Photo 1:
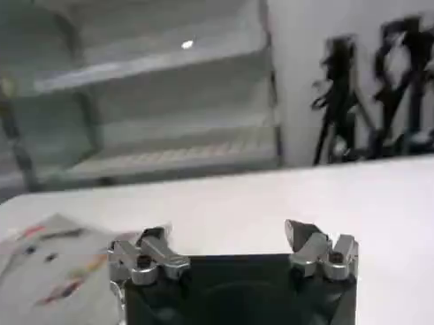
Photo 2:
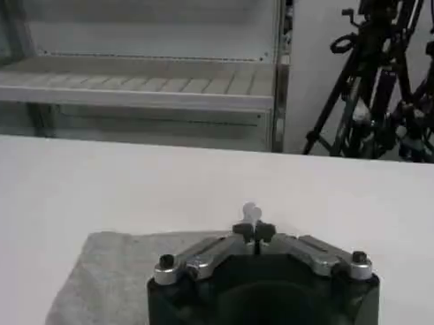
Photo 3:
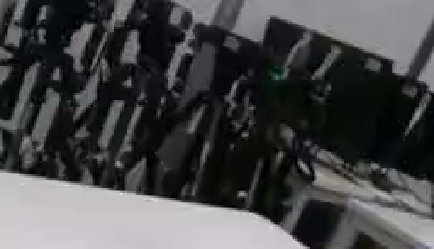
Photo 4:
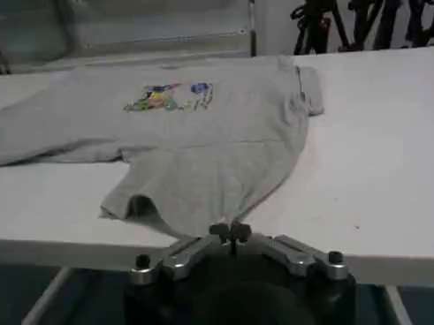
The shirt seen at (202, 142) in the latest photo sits 33.6 centimeters from the camera.
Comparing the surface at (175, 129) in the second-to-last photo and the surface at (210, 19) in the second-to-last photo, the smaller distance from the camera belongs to the surface at (175, 129) in the second-to-last photo.
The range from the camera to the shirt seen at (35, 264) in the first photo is 48.4 centimeters.
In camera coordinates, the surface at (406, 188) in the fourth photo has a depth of 24.3 centimeters.
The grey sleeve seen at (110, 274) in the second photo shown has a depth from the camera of 17.8 centimeters.
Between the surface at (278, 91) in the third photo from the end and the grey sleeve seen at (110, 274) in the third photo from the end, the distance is 48.5 centimeters.
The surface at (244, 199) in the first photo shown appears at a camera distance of 59.2 centimeters.
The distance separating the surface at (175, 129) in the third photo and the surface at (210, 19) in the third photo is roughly 56.4 centimeters.
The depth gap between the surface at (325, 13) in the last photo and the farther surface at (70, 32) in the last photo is 42.2 centimeters.
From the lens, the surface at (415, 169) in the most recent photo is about 26.4 centimeters away.
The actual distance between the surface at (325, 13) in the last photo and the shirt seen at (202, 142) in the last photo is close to 96.0 centimeters.
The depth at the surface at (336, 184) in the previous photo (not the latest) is 192.0 centimeters.
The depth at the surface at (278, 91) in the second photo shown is 57.5 centimeters.
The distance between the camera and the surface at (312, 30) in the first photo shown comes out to 138.0 centimeters.
